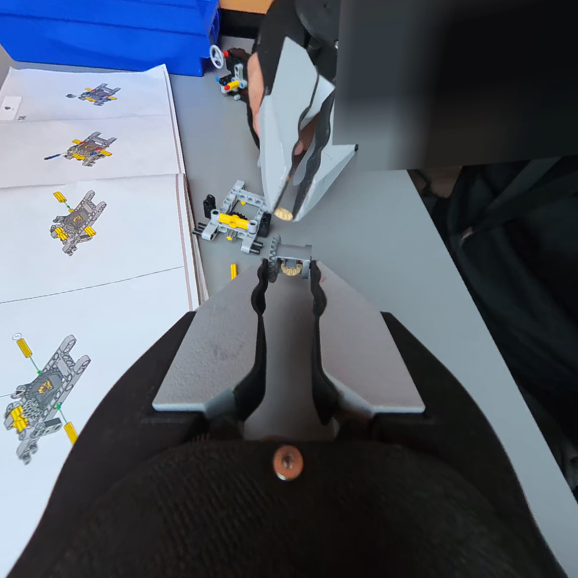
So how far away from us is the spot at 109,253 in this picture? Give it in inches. 7.7 inches.
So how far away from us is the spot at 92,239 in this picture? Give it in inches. 7.9 inches.
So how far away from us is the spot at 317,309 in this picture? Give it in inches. 4.4 inches.
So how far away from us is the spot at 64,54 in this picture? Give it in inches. 14.2 inches.
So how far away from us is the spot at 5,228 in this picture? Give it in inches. 7.7 inches.
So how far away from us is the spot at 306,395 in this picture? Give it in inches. 6.4 inches.
